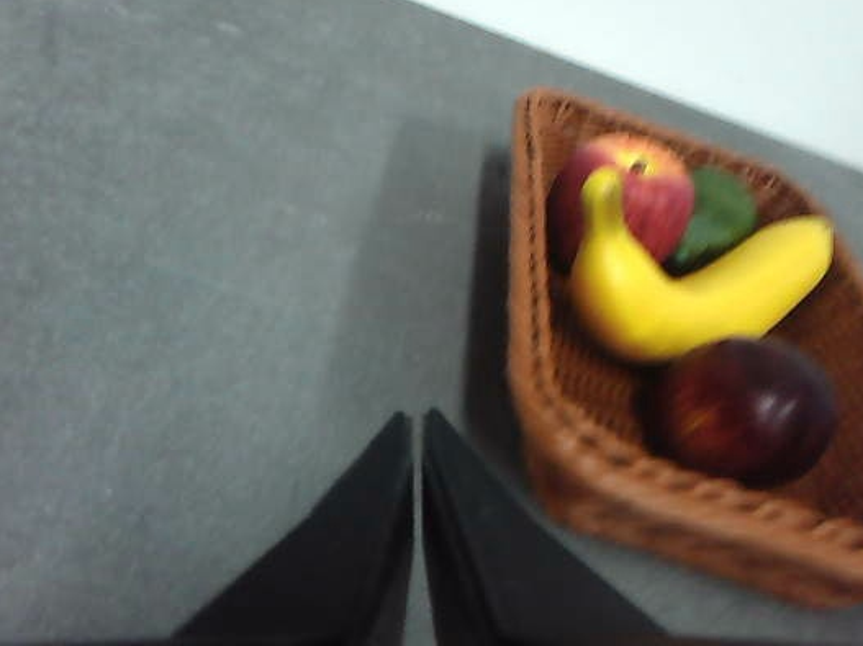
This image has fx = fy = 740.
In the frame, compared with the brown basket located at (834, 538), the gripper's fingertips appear higher.
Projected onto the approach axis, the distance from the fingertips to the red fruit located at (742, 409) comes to 0.132 meters.
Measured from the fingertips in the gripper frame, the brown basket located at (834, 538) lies 0.127 meters to the right, 0.092 meters down and 0.080 meters forward.
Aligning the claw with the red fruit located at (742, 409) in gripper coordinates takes 0.118 meters to the right and 0.079 meters down.
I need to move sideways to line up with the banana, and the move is 0.094 meters to the right.
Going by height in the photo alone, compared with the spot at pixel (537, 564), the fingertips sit higher.
